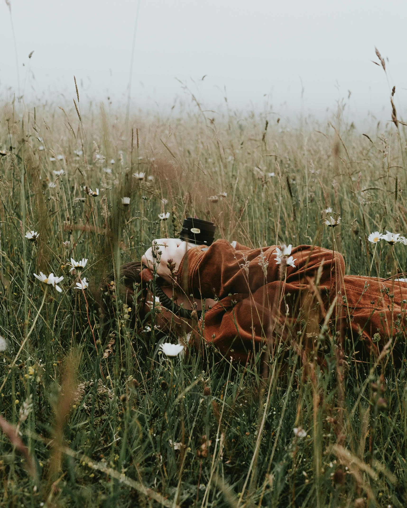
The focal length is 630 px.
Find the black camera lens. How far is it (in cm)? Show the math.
Position in the image: (197, 231)
Endpoints: (181, 229), (214, 234)
Size in the image = sqrt((214 - 181)^2 + (234 - 229)^2) = 33 px
Physical size ≈ 7.7 cm
Distance = focal length * physical size / size in the image = 630 * 7.7 / 33 = 147.0 cm
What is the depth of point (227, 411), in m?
1.19
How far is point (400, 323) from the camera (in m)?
1.28
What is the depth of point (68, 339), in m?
1.41
